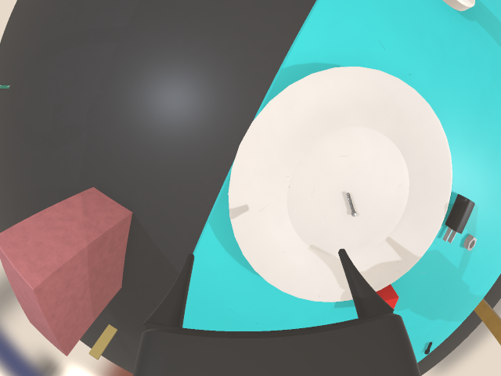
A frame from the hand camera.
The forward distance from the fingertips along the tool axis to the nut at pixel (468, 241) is 19 mm.
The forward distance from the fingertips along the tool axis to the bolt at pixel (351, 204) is 55 mm.
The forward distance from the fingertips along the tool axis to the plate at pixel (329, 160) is 71 mm.
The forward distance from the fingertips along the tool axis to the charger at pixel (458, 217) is 28 mm.
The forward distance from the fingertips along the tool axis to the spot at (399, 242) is 35 mm.
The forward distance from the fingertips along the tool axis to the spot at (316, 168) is 70 mm.
